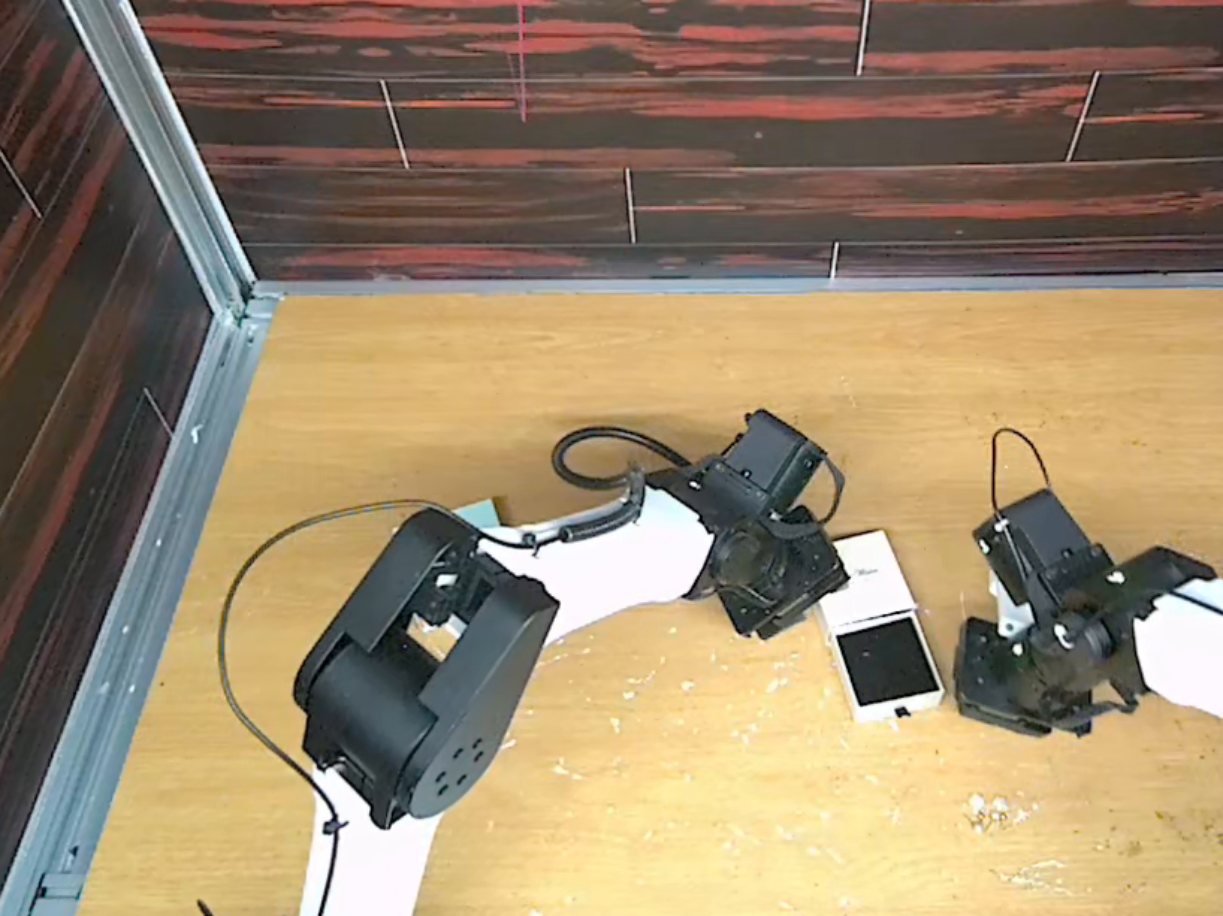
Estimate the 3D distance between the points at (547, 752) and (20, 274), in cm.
57.6
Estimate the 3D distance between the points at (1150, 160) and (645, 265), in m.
0.545
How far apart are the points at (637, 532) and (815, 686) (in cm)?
35.3
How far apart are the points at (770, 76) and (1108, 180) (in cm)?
38.1
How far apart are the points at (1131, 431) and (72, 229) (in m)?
1.010
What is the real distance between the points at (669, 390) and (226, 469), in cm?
44.5
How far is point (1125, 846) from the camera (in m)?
0.850
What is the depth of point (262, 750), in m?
0.536
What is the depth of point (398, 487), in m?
1.063
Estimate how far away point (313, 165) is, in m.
1.123
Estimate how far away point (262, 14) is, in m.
0.986
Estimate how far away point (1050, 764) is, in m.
0.890
